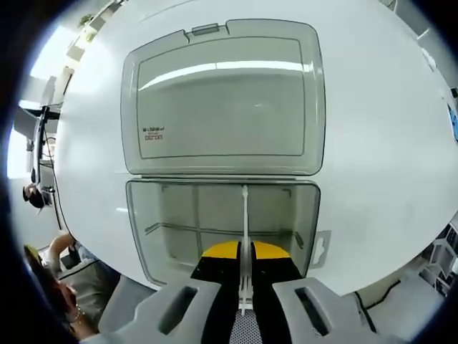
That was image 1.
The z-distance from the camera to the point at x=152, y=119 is 102 mm.
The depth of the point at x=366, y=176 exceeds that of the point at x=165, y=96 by 34 mm.
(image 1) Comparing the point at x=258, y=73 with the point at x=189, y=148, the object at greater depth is the point at x=189, y=148.
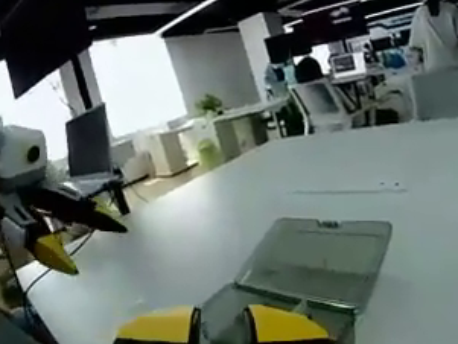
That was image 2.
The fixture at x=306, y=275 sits 342 mm from the camera.
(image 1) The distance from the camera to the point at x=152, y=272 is 117 mm.
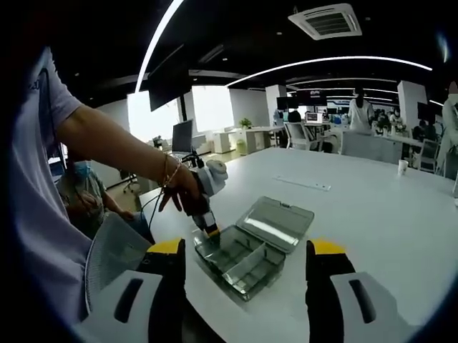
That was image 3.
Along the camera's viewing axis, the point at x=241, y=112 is 5562 mm out.
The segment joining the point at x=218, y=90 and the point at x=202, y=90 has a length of 632 mm.
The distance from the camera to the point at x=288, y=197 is 544 mm.
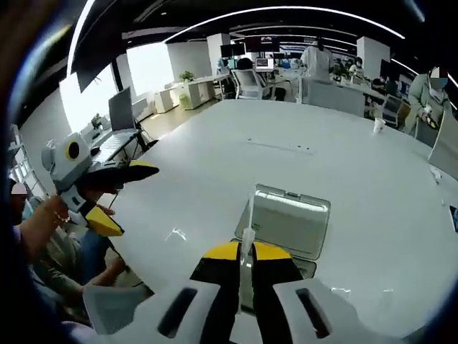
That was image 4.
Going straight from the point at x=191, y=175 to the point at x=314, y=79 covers 1606 mm.
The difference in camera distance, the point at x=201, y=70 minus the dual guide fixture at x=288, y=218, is 4636 mm.
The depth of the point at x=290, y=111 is 816 mm.
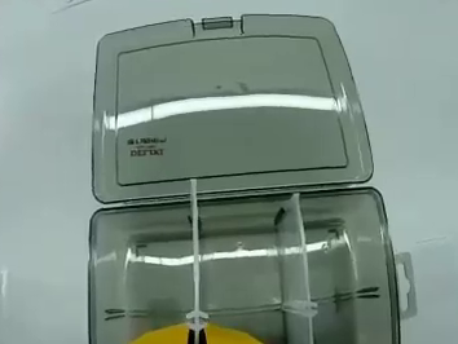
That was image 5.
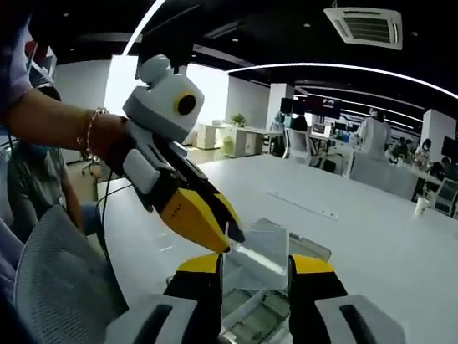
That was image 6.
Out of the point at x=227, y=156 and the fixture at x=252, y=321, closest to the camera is the fixture at x=252, y=321.
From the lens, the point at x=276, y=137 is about 4372 mm away.
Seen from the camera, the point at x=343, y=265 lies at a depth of 294 mm.
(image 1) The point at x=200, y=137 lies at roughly 104 mm from the camera.
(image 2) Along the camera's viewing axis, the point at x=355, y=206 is 577 mm out.
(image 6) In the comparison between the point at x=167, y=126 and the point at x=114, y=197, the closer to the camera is the point at x=167, y=126.
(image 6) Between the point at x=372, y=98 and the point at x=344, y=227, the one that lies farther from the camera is the point at x=372, y=98.
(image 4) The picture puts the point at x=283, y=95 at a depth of 2362 mm.
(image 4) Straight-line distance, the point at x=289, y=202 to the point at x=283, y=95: 2671 mm.
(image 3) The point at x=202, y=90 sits 4467 mm from the camera.
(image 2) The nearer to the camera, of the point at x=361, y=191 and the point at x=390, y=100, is the point at x=361, y=191.
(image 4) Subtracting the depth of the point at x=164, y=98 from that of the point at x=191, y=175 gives -3362 mm.
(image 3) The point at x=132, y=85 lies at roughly 2853 mm from the camera.
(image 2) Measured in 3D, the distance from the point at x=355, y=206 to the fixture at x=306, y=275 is 284 mm.
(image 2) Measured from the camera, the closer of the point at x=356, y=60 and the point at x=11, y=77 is the point at x=11, y=77.
